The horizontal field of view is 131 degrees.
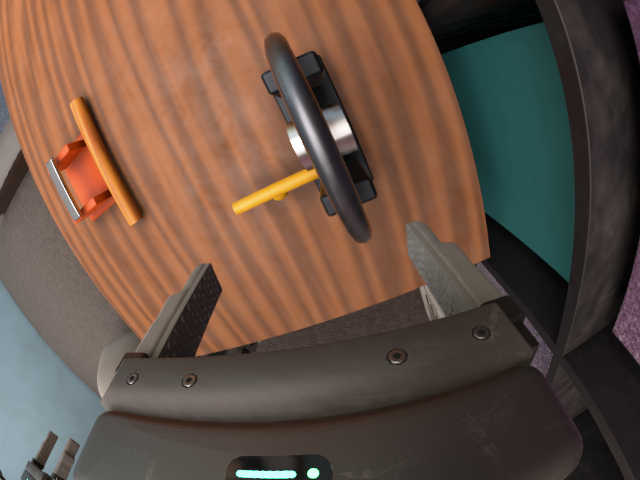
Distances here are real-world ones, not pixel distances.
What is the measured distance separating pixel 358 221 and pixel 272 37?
0.127 metres

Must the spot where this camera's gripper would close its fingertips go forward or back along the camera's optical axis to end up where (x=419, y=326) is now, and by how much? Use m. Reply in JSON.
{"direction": "back", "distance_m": 0.090}

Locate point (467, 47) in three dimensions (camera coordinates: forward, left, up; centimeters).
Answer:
(31.0, -22.3, 29.1)

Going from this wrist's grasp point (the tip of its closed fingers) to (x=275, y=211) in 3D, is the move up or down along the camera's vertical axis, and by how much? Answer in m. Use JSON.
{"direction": "up", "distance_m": 0.048}

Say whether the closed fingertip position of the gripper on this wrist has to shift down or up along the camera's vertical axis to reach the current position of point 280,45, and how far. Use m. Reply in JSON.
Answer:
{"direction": "up", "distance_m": 0.122}

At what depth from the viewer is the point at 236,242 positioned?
0.388 meters

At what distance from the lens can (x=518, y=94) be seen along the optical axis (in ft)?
0.852

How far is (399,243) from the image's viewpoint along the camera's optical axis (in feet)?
1.272

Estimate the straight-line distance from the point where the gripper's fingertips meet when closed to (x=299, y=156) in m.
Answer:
0.089

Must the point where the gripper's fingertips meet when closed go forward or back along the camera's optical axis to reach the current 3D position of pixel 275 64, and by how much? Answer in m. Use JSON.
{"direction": "back", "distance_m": 0.023}

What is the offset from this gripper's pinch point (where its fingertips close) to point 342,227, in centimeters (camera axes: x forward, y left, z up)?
(22.5, -3.7, 2.7)

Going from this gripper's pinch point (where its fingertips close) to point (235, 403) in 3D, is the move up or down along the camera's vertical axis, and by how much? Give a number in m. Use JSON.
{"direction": "down", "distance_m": 0.025}

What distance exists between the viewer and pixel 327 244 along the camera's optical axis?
0.389 meters

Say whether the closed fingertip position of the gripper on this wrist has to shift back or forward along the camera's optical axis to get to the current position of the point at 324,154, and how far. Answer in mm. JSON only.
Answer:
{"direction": "back", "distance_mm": 19}

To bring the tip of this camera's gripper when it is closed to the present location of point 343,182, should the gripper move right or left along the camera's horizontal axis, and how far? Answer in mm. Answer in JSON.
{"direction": "right", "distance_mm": 19}

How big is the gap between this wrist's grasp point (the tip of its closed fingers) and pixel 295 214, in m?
0.223

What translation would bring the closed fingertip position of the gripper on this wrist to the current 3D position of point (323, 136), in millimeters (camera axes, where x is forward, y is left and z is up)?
(-21, -8, 61)

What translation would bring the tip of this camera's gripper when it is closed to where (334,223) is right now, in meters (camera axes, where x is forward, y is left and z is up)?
(0.222, -0.026, 0.033)

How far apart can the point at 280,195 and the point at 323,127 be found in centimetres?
19.2

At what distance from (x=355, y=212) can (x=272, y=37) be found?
12.1cm
